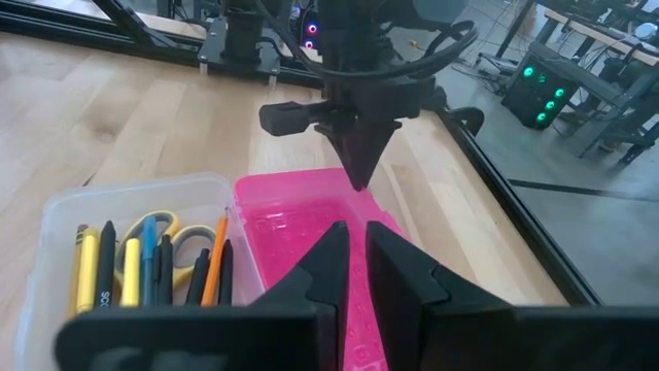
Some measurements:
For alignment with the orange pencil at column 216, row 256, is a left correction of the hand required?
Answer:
Yep.
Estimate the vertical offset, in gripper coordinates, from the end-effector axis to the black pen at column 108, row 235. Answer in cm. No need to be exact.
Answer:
Down by 7cm.
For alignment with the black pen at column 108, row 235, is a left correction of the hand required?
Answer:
Yep.
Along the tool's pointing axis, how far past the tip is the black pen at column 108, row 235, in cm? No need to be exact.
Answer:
13cm.
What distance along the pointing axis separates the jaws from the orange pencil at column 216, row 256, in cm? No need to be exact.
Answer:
13cm.
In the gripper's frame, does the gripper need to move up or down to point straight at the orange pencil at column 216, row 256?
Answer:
Down.
